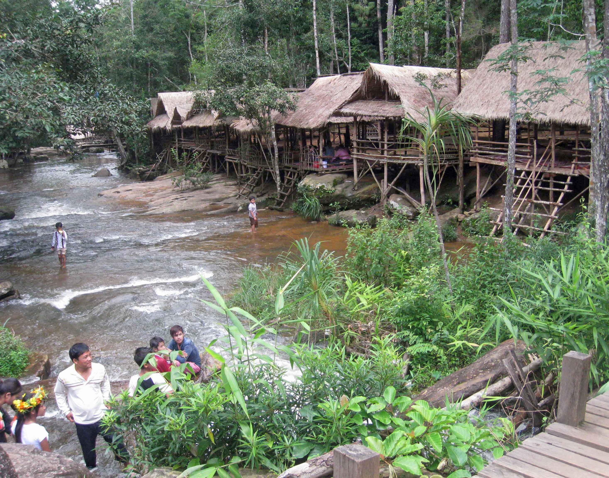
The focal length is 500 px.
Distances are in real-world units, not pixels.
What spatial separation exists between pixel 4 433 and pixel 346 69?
93.0 feet

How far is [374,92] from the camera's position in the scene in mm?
15977

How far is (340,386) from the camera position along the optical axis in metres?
3.75

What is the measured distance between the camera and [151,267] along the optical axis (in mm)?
12258

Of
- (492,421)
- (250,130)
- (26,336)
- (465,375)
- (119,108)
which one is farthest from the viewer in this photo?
(250,130)

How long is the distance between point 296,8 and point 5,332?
57.6ft

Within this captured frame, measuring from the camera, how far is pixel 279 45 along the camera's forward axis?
21.9 metres

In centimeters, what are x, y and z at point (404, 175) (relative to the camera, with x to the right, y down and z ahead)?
(329, -207, 1647)

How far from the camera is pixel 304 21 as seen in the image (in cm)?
2197

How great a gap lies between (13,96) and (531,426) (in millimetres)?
10918

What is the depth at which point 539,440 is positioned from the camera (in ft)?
10.3

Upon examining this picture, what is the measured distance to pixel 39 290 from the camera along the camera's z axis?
10867 millimetres

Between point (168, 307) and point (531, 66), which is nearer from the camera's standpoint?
point (168, 307)

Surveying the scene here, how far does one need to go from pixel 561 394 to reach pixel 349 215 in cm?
1205

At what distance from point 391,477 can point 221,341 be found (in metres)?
1.92

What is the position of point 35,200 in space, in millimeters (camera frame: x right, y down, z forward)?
(-11581, -1656, 21672)

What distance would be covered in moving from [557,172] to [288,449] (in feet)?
34.3

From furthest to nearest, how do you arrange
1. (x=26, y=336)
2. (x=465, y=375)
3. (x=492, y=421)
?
1. (x=26, y=336)
2. (x=465, y=375)
3. (x=492, y=421)

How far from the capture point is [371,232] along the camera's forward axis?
906 cm

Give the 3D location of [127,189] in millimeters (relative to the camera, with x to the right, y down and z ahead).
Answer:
(-7957, -2218, 22562)

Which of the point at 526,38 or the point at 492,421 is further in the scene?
the point at 526,38

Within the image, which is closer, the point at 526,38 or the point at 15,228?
the point at 526,38

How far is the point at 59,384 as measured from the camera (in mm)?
4145
